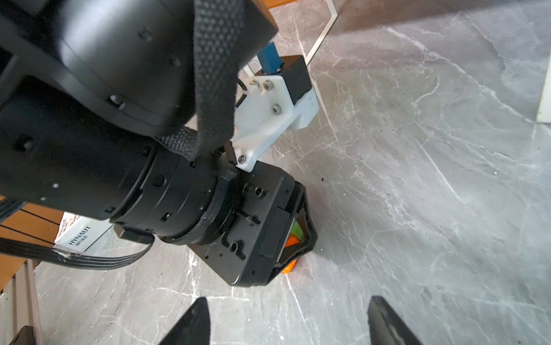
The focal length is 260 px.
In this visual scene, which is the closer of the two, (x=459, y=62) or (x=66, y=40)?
(x=66, y=40)

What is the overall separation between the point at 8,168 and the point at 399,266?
212 millimetres

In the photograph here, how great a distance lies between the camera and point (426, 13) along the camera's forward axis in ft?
1.01

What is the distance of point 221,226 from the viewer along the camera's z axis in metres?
0.15

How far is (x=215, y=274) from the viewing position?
27.7 cm

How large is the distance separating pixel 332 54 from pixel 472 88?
20.0cm

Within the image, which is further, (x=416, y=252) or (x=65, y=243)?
(x=65, y=243)

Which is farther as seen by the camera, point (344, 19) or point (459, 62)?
point (344, 19)

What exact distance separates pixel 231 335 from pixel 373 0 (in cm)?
45.9

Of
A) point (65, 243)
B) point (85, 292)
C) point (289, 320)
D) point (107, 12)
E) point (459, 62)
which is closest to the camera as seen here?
point (107, 12)

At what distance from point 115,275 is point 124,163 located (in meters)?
0.34

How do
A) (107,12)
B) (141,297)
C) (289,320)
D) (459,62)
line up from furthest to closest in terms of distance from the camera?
1. (141,297)
2. (459,62)
3. (289,320)
4. (107,12)

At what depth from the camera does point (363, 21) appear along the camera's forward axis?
374 mm

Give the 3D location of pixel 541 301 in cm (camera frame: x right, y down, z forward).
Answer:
(14.9, 6.7, 13.9)

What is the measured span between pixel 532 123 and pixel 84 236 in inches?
22.93

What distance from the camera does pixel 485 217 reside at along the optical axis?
0.17m

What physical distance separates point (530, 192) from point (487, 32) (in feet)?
0.57

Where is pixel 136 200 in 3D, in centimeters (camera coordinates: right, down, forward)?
(-6.1, 1.1, 11.8)

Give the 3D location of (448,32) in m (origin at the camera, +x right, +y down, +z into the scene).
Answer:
(0.196, -0.148, 0.275)

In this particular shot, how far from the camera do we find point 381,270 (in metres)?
0.19

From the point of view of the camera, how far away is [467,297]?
15.7cm

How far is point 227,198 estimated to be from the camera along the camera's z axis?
0.494 ft

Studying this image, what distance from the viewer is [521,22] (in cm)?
23.2
